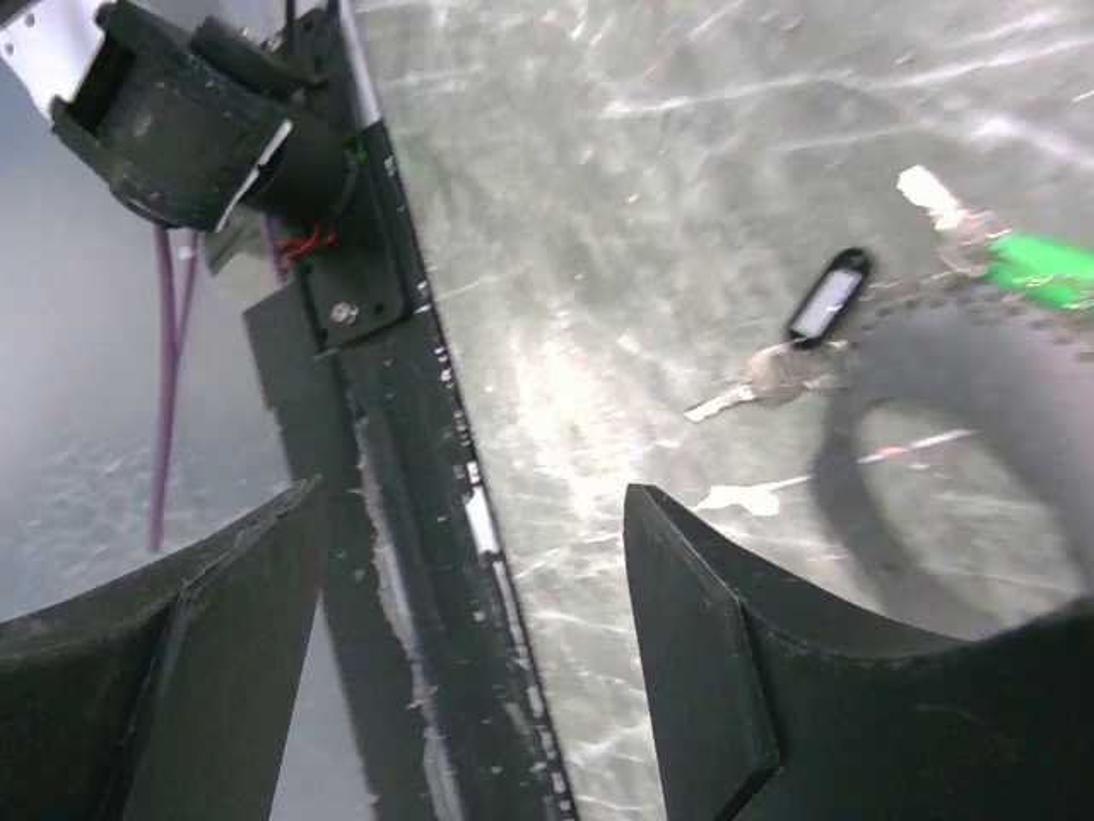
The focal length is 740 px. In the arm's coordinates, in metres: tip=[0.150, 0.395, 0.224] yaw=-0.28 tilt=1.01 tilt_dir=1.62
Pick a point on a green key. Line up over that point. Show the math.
Green key: pixel (1058, 265)
Spot straight below the gripper: (709, 471)
Error right in the picture ~ 0.135 m
Error up in the picture ~ 0.080 m
Picture right, in the arm's axes = (cos(yaw), sin(yaw)) = (cos(-0.28), sin(-0.28)) = (0.961, -0.276)
Picture up, in the arm's axes = (-sin(yaw), cos(yaw)) = (0.276, 0.961)
Move = error right * picture right + error up * picture up = 0.135 * (0.961, -0.276) + 0.080 * (0.276, 0.961) = (0.152, 0.040) m
Goal = tip + move = (0.150, 0.395) + (0.152, 0.040) = (0.302, 0.435) m
Length of the move = sqrt(0.152**2 + 0.040**2) = 0.157 m
Lined up already (within 0.02 m)? 0.157 >= 0.02, so no
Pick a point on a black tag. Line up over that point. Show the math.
Black tag: pixel (828, 295)
Spot straight below the gripper: (709, 471)
Error right in the picture ~ 0.052 m
Error up in the picture ~ 0.076 m
Picture right, in the arm's axes = (cos(yaw), sin(yaw)) = (cos(-0.28), sin(-0.28)) = (0.961, -0.276)
Picture up, in the arm's axes = (-sin(yaw), cos(yaw)) = (0.276, 0.961)
Move = error right * picture right + error up * picture up = 0.052 * (0.961, -0.276) + 0.076 * (0.276, 0.961) = (0.071, 0.059) m
Goal = tip + move = (0.150, 0.395) + (0.071, 0.059) = (0.221, 0.454) m
Length of the move = sqrt(0.071**2 + 0.059**2) = 0.092 m
Lined up already (within 0.02 m)? 0.092 >= 0.02, so no
